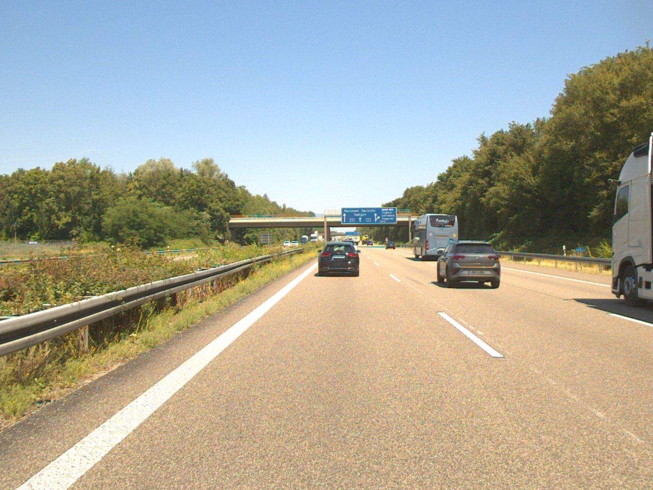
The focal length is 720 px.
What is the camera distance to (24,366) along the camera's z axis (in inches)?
292

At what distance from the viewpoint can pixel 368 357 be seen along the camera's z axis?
9.48 metres

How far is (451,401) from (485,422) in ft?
2.68

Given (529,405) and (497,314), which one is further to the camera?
(497,314)

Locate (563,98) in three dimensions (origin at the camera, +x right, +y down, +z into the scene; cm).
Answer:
(1861, -1097, 5530)

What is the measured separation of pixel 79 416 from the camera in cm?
638

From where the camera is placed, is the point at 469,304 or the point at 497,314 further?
the point at 469,304

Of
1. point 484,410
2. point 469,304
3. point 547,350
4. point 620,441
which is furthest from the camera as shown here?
point 469,304

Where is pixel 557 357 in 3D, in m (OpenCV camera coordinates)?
(3.12, 1.45, 9.52)

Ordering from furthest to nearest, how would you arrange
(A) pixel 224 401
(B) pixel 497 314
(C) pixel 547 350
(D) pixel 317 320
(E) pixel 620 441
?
(B) pixel 497 314
(D) pixel 317 320
(C) pixel 547 350
(A) pixel 224 401
(E) pixel 620 441

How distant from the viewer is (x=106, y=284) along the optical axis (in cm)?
1047

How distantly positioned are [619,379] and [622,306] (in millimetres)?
9794

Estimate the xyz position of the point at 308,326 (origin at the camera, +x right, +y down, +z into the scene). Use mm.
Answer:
(-322, 1388, 12923)

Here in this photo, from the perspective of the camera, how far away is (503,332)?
12092mm

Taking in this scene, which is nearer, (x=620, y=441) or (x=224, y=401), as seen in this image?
(x=620, y=441)

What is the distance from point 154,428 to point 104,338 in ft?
15.0

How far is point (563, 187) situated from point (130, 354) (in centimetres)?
5340

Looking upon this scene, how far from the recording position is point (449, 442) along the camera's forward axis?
5.47 m

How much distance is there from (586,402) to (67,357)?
19.3ft

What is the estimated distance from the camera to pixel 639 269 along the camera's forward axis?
55.3ft

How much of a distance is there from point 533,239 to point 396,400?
61.4m

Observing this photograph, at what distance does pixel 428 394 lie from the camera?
7.12 m

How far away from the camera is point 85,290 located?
981 cm
